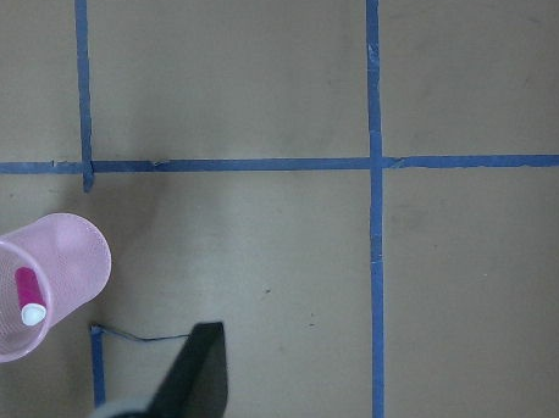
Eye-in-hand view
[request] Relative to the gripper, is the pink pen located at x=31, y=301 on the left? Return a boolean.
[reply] true
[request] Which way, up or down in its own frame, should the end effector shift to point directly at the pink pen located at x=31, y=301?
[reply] down
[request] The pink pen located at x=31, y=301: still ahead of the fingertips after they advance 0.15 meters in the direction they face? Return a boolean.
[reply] true
